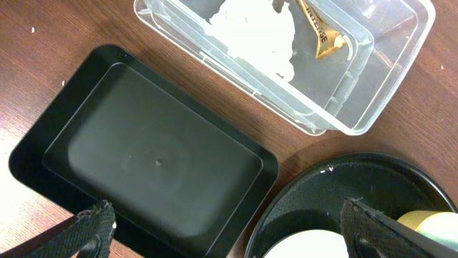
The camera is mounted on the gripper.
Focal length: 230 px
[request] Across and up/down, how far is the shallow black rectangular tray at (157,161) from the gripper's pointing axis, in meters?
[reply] 0.096 to the left, 0.103 down
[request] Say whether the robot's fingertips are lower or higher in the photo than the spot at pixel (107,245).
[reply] higher
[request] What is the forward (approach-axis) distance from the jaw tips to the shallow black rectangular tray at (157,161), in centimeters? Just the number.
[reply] 18.9
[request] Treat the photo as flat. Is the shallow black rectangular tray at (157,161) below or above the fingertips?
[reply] above
